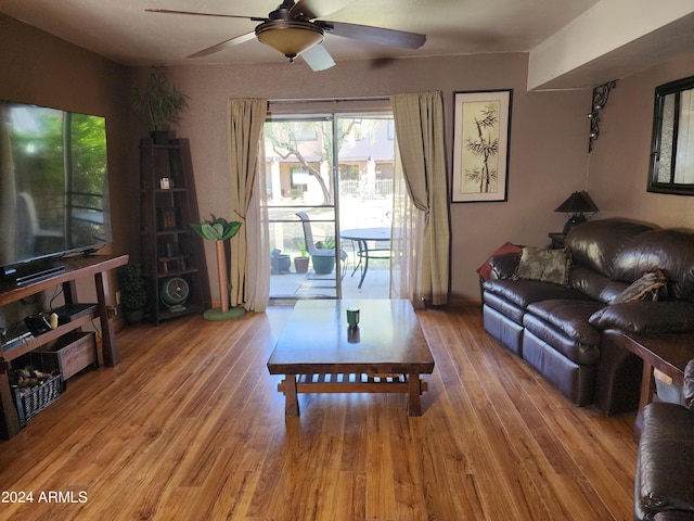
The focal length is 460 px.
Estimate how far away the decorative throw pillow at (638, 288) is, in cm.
279.3
